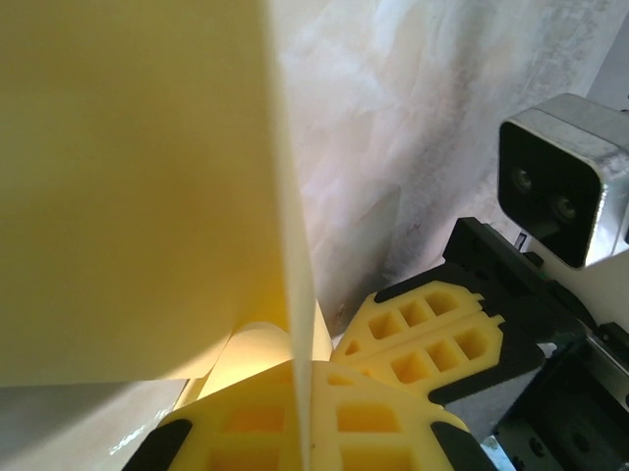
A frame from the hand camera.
Judge whether the spot at pixel x=244, y=110 lies more than 1.3 inches away from the camera. True or false?

True

For this image, determine the depth of the spot at pixel x=113, y=290. Roughly is fine.

About 3 inches

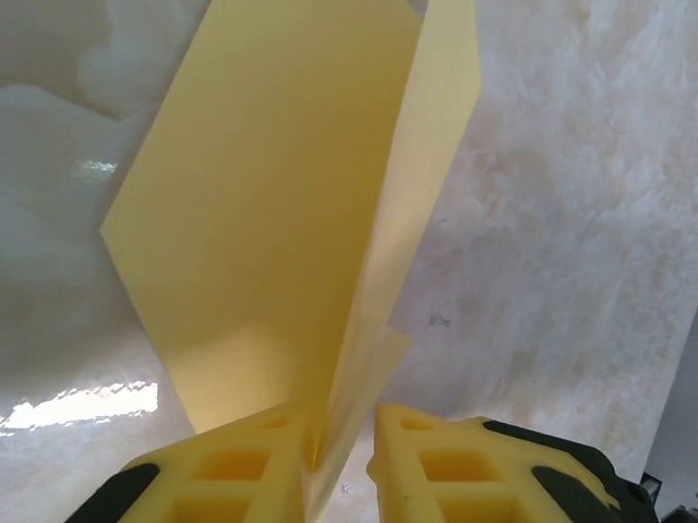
Judge whether the spot at pixel x=553, y=305 lies more than 19 inches away from the camera. True or false?

False

For this image, determine the depth of the spot at pixel x=280, y=33. Roughly is fine.

About 4 inches

